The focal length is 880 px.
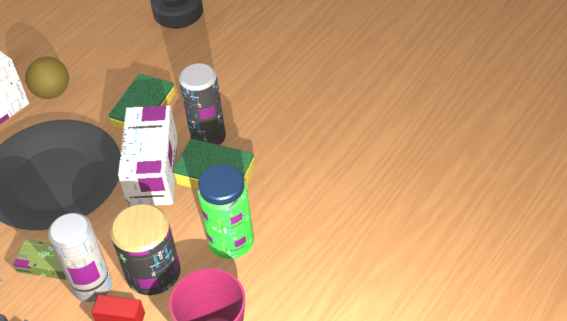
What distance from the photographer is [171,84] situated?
137.7 centimetres

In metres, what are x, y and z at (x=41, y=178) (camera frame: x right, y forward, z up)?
(-0.355, 1.296, -0.027)

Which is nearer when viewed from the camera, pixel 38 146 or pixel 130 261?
pixel 130 261

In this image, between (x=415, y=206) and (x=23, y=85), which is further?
(x=23, y=85)

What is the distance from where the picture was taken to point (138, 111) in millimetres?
1276

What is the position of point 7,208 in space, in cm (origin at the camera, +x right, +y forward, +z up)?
(-39.2, 125.3, -6.9)

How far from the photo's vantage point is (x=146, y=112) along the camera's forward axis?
1274 millimetres

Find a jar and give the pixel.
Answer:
(225,211)

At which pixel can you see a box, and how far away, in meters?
(38, 260), 1.182 meters

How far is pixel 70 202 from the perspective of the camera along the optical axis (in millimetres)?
1266

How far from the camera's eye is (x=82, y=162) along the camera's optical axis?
4.303ft

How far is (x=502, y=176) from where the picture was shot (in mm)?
1258

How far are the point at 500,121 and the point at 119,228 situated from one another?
594mm

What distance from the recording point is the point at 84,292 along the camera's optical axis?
1.139 meters

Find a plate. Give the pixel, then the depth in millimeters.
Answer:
[50, 173], 1302 millimeters

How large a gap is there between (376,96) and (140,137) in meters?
0.374

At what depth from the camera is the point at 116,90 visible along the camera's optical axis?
55.53 inches

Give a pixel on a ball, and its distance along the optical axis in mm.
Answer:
[47,77], 1357 mm

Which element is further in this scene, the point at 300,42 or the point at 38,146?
the point at 300,42

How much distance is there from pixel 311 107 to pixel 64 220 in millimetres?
448

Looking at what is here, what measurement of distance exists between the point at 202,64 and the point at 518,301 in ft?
1.750
